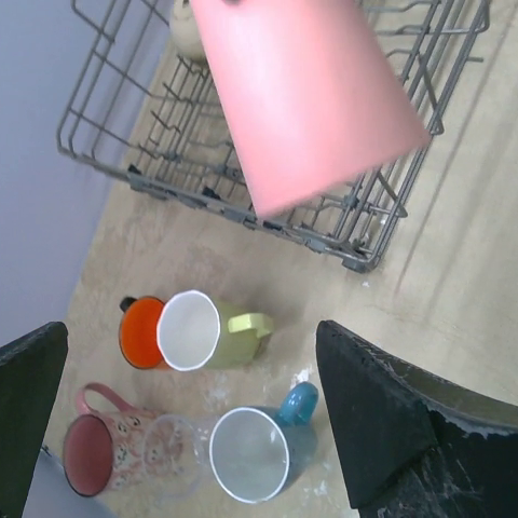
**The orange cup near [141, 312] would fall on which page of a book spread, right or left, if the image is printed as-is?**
Left.

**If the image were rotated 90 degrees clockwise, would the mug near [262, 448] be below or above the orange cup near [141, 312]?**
Below.

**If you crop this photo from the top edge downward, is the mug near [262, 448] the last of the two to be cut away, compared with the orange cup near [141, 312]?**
Yes.

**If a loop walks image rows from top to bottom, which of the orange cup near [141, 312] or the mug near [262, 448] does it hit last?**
The mug.

